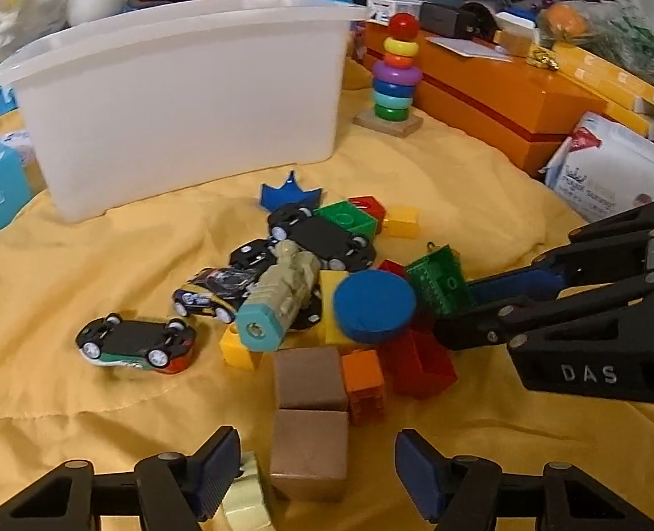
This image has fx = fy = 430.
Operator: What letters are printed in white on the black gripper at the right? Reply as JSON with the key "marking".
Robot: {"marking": "DAS"}
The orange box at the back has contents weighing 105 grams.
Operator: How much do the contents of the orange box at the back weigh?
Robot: The contents of the orange box weigh 105 grams.
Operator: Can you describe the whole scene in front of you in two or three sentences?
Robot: A pile of toy cars, colourful blocks and other small toys lies on a rumpled yellow cloth, with black gripper fingers reaching in from the right and the bottom. Behind the pile are a large whitish plastic tub, a stacking toy with coloured rings and an orange box, with more clutter around them.
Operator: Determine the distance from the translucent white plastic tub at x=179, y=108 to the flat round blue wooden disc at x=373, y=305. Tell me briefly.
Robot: Around 20 cm.
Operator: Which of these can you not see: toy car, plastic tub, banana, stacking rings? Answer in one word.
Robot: Banana
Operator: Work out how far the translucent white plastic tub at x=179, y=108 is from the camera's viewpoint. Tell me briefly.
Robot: Roughly 28 cm from the viewpoint.
